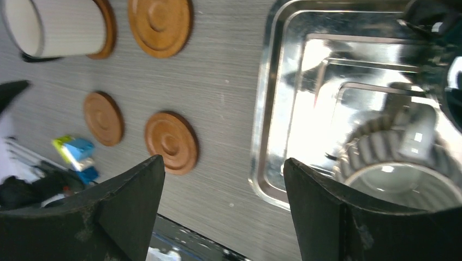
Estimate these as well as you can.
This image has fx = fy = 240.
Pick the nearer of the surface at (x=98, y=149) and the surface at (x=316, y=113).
the surface at (x=316, y=113)

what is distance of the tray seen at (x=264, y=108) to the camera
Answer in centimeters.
29 cm

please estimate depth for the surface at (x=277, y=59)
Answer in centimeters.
27 cm

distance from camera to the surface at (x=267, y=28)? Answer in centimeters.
25 cm

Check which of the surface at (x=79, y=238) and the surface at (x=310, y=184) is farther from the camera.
the surface at (x=310, y=184)

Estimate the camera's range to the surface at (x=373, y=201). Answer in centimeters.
8 cm

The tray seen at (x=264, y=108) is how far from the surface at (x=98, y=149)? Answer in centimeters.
41 cm

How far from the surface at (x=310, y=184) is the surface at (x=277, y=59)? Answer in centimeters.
20 cm

